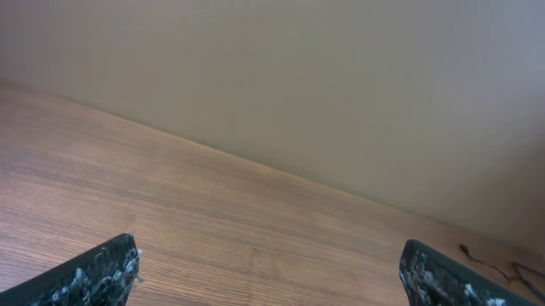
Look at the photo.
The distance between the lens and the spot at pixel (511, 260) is 72 centimetres.
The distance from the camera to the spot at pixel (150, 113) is 61 centimetres.
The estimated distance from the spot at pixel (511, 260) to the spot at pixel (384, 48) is 65 centimetres.
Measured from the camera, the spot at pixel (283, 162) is 67 centimetres away.
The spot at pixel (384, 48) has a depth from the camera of 58 centimetres.
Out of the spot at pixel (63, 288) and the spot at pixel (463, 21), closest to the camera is the spot at pixel (63, 288).
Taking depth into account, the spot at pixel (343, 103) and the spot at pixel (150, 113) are 43 centimetres apart.
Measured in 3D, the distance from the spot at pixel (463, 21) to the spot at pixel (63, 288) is 73 centimetres.
